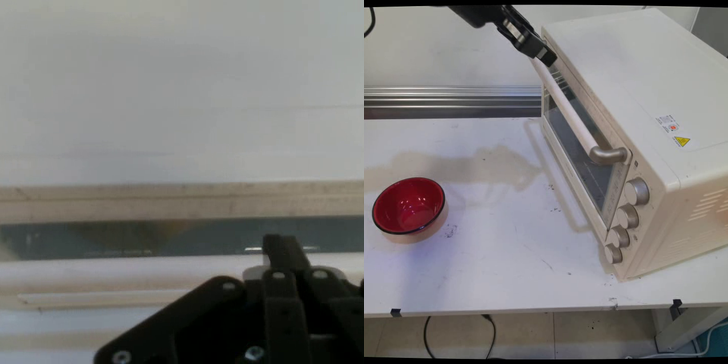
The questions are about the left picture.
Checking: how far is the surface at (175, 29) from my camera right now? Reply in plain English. The depth of the surface at (175, 29) is 32.5 cm.
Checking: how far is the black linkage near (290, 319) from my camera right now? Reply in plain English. The depth of the black linkage near (290, 319) is 10.8 cm.
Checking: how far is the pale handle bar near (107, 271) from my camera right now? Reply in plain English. The depth of the pale handle bar near (107, 271) is 26.5 cm.
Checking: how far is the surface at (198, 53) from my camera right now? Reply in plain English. The depth of the surface at (198, 53) is 31.5 cm.
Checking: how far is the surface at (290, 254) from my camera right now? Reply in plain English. The depth of the surface at (290, 254) is 15.6 cm.
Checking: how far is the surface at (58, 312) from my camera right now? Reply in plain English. The depth of the surface at (58, 312) is 55.4 cm.
